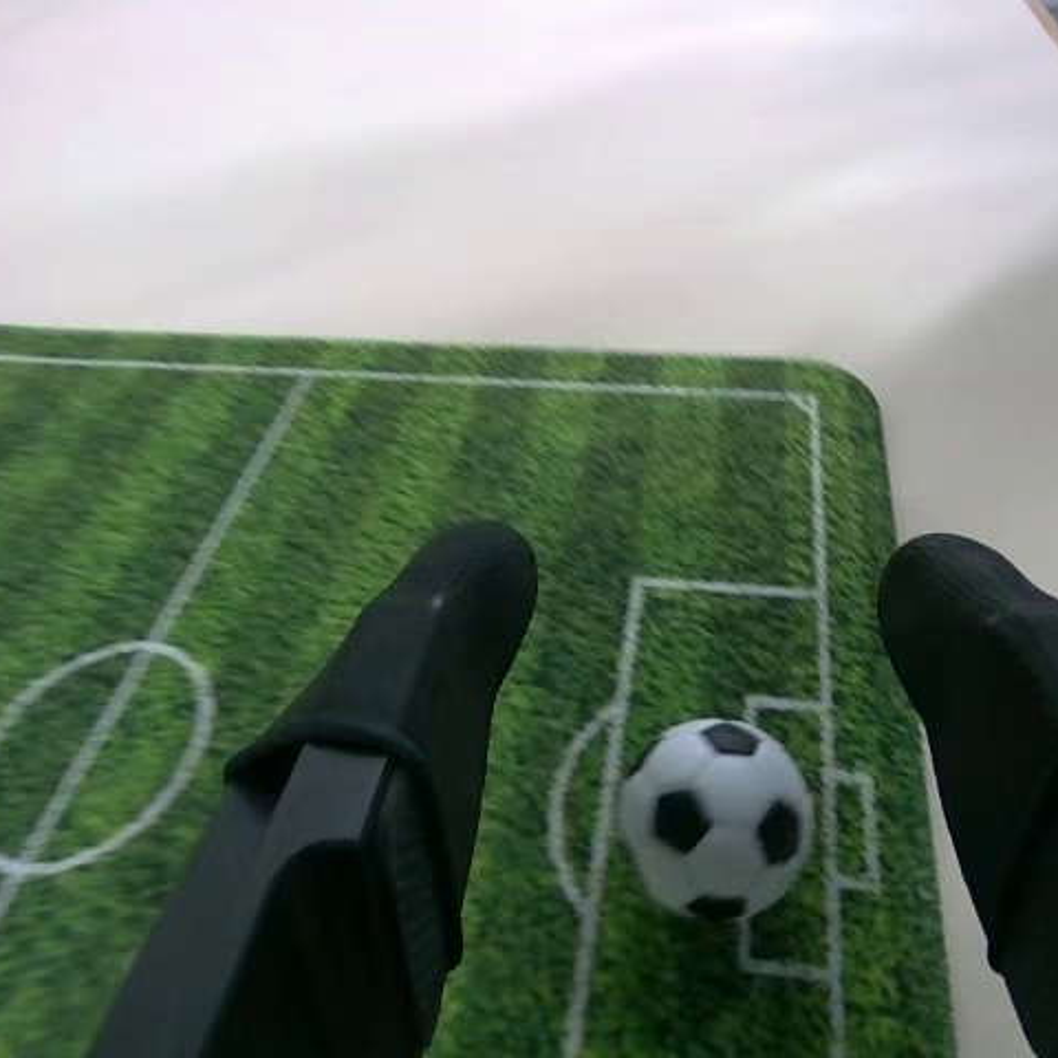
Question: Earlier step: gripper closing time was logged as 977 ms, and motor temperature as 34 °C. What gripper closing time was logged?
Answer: The logged gripper closing time was 977 ms.

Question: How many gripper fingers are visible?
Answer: Two

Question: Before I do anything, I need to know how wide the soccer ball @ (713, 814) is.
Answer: around 2.4 centimeters

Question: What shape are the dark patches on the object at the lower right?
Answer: Pentagons

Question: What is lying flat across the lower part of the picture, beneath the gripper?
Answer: It is a green mat printed like a soccer field.

